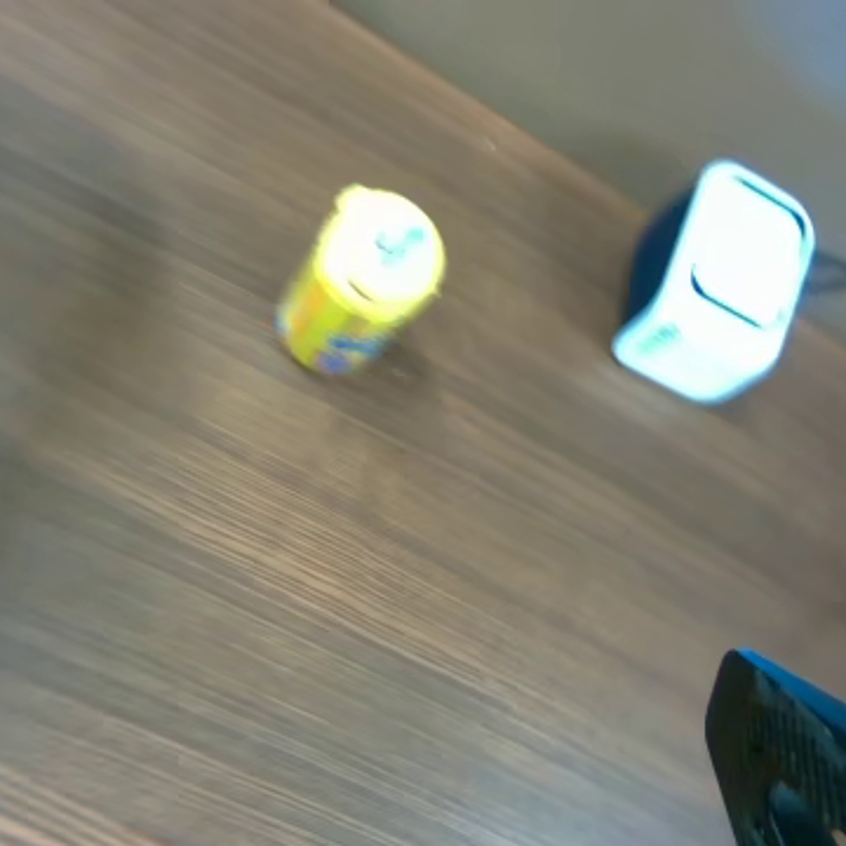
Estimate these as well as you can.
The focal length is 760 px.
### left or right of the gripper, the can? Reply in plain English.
Right, I think.

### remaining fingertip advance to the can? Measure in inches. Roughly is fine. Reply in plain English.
Estimated 10 inches.

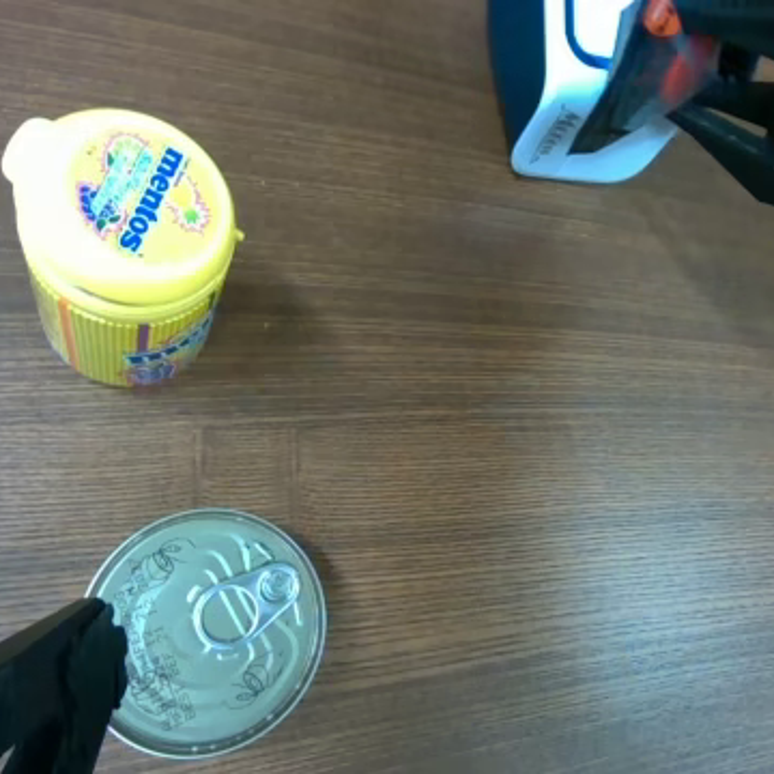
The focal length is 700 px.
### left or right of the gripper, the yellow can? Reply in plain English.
Left, I think.

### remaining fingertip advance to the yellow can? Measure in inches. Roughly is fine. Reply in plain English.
Estimated 4 inches.

